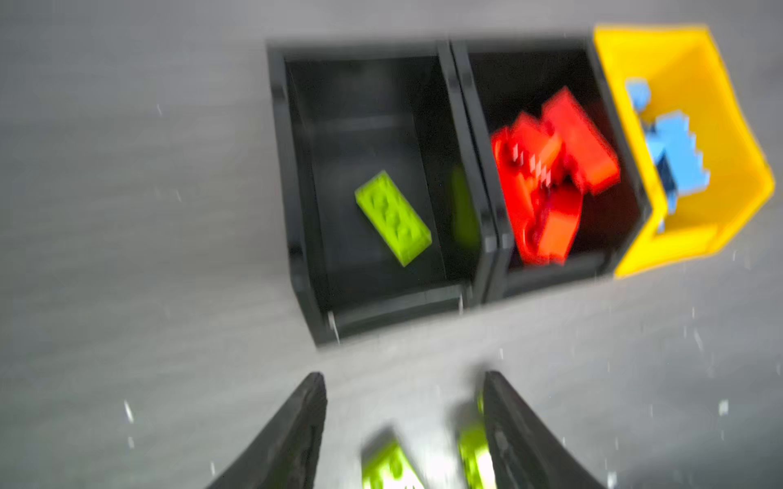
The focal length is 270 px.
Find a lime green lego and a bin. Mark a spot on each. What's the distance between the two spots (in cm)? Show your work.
Lime green lego: at (392, 216), depth ≈ 22.5 cm
Bin: at (368, 106), depth ≈ 23.0 cm
Gap across the image ≈ 9.0 cm
Depth gap = 23.0 - 22.5 = 0.5 cm
Total distance = √(gap across the image² + depth gap²) = √(9.0² + 0.5²) = 9.0 cm
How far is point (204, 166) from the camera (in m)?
0.227
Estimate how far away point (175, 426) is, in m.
0.189
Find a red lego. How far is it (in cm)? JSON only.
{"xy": [591, 164], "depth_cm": 18.8}
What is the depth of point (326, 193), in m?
0.234
